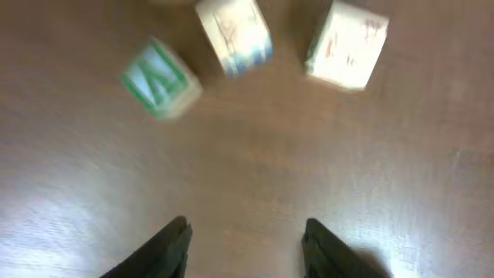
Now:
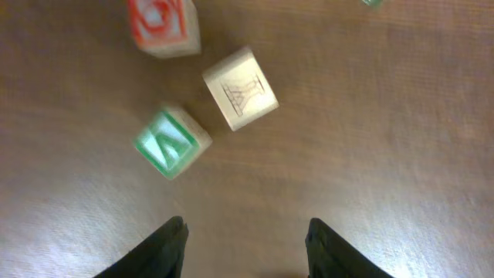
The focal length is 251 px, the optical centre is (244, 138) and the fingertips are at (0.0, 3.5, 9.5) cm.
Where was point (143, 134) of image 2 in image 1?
[130, 68]
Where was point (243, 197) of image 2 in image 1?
[234, 148]
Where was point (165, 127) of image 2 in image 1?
[154, 61]
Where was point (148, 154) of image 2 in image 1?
[136, 90]
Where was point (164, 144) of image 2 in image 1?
[153, 81]
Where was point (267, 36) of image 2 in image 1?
out of view
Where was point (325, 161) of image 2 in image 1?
[318, 117]
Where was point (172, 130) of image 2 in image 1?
[161, 65]
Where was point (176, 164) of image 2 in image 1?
[165, 102]
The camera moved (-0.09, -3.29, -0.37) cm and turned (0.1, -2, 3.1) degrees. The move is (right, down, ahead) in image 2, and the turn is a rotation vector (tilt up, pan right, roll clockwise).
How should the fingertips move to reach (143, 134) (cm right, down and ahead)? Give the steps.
In image 1: (130, 68)
Lens distortion: small
Corrected for the turn = (130, 68) rotated by (-0.1, 2, -3.1) degrees = (137, 75)
Disparity in y = 75 − 134 = -59 px
Pixels from centre = 75 − 138 = -63 px
Depth = (focal length × move down − pixels from centre × move ahead) / disparity = (251 × (-3.29) − (-63) × (-0.37)) / (-59) = (-825.79 − 23.31) / (-59) = -849.1 / (-59) = 14.4 cm
Right of the camera = (x − centre x) × depth / focal length = (143 − 244) × 14.4 / 251 = -5.8 cm
Down from the camera = (y − centre y) × depth / focal length = (134 − 138) × 14.4 / 251 = -0.2 cm
Offset = (right, down, depth) − fingertips = (-5.8, -0.2, 14.4) − (0.0, 3.5, 9.5) = (-5.8, -3.7, 4.9) cm
Would the fingertips close on that exact spot? no
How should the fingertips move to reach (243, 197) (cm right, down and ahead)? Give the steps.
In image 1: (234, 148)
Lens distortion: small
Corrected for the turn = (234, 148) rotated by (-0.1, 2, -3.1) degrees = (243, 149)
Disparity in y = 149 − 197 = -48 px
Pixels from centre = 149 − 138 = 11 px
Depth = (focal length × move down − pixels from centre × move ahead) / disparity = (251 × (-3.29) − 11 × (-0.37)) / (-48) = (-825.79 − (-4.07)) / (-48) = -821.72 / (-48) = 17.1 cm
Right of the camera = (x − centre x) × depth / focal length = (243 − 244) × 17.1 / 251 = -0.1 cm
Down from the camera = (y − centre y) × depth / focal length = (197 − 138) × 17.1 / 251 = 4.0 cm
Offset = (right, down, depth) − fingertips = (-0.1, 4.0, 17.1) − (0.0, 3.5, 9.5) = (-0.1, 0.5, 7.6) cm
Would the fingertips close on that exact spot? no
